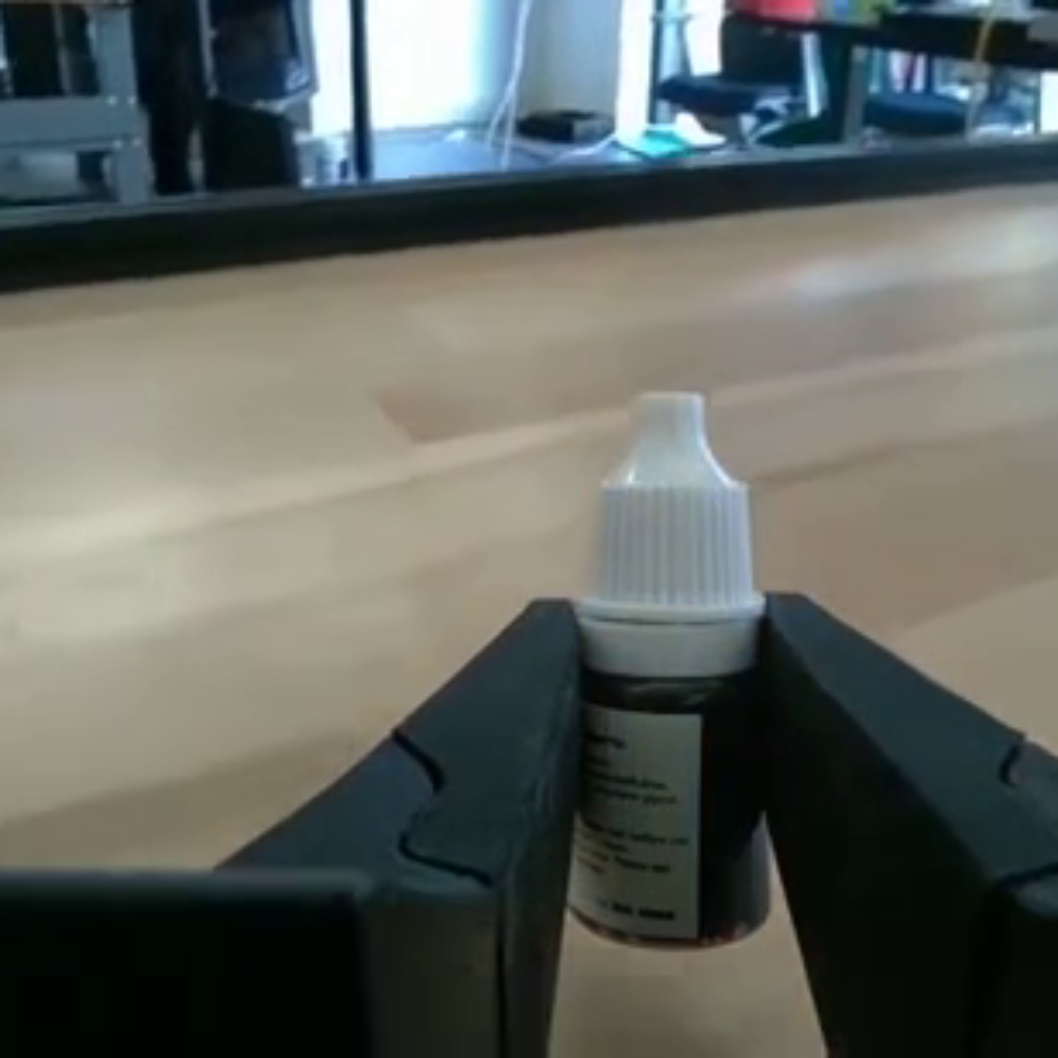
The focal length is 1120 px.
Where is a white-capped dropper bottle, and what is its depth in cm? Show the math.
Location: (664, 685)
Edge pixels: (668, 396), (668, 946)
Span in pixels = 946 - 396 = 550 px
Physical span ≈ 4.8 cm
Depth = focal length * physical span / span in pixels = 1120 * 4.8 / 550 = 9.8 cm
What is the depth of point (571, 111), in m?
4.937
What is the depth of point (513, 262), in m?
0.360
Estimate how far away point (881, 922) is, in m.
0.072
